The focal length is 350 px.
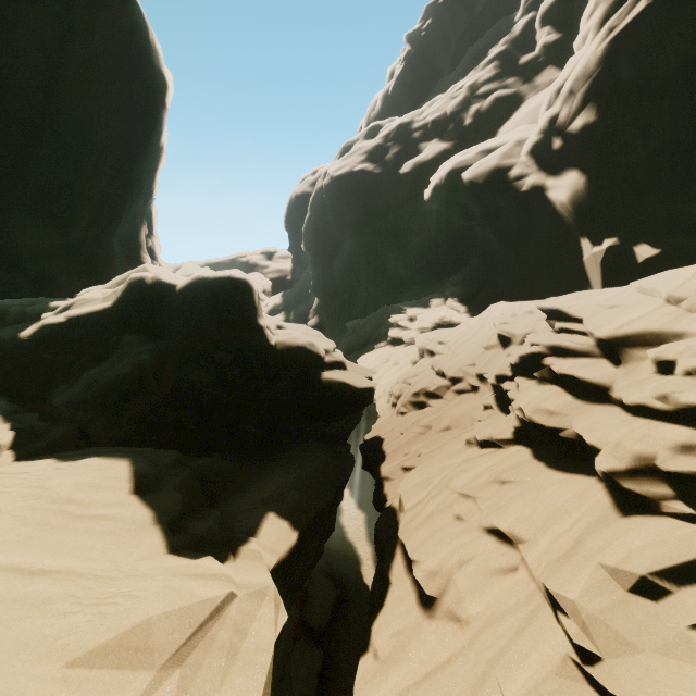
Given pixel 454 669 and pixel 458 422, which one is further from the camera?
pixel 458 422

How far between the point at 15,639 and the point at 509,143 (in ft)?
119

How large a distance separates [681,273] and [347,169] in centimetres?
4844

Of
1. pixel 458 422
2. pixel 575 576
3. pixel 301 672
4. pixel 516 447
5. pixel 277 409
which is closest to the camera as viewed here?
pixel 575 576

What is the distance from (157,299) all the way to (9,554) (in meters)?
7.19

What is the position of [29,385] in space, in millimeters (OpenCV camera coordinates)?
(-9648, 1138, 10555)

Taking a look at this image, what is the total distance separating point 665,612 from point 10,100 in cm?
2827

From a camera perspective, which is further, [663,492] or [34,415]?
[34,415]

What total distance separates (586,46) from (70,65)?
3079cm

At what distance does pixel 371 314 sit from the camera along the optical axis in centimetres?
4303

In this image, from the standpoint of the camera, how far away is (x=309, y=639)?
15.9 metres

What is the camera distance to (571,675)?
4320 millimetres

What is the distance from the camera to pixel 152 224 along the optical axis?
3284 centimetres

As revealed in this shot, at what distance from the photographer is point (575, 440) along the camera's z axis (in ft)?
23.5

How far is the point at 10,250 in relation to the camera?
20.2m

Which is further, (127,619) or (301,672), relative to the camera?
(301,672)

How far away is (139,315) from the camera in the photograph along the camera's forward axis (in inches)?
413

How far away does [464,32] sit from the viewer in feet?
189

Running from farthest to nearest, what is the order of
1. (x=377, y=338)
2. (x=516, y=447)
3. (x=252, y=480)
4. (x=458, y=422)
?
(x=377, y=338) → (x=458, y=422) → (x=252, y=480) → (x=516, y=447)

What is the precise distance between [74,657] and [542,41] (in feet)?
174

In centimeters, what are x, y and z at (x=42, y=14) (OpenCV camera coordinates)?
(-1430, -1562, 1631)

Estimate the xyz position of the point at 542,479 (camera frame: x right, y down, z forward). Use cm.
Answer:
(400, 270, 718)

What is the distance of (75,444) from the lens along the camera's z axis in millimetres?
9344
